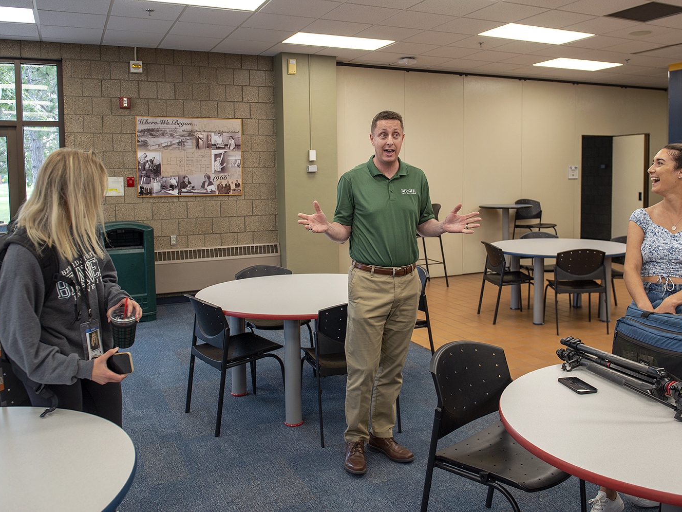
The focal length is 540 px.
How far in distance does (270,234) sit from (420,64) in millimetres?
3269

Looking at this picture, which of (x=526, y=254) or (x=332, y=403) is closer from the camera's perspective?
(x=332, y=403)

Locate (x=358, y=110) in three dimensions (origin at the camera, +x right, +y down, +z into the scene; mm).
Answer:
(248, -2081, 7793)

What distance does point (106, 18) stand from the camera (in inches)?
210

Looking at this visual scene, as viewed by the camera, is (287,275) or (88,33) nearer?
(287,275)

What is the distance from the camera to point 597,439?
153 centimetres

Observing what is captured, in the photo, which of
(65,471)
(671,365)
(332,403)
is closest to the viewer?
(65,471)

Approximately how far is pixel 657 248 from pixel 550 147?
7.53 metres

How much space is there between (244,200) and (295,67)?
1.85 m

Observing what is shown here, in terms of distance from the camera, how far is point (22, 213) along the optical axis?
5.75 feet

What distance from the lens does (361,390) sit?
2.79m

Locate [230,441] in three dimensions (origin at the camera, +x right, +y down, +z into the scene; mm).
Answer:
(-648, 1091, 3221)

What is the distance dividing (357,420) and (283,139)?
4.96 m

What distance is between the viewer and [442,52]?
7109mm

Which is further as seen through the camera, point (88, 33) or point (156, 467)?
point (88, 33)

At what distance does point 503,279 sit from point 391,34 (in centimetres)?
303

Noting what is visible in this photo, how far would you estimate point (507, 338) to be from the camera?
5214 mm

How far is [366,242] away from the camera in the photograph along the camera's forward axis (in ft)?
8.93

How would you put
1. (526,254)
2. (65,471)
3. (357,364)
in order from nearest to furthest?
(65,471), (357,364), (526,254)

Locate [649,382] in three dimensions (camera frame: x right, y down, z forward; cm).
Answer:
(102, 42, 177)

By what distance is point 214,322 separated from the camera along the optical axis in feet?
10.7

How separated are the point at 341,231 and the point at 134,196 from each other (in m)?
4.77

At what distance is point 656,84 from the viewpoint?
998 centimetres
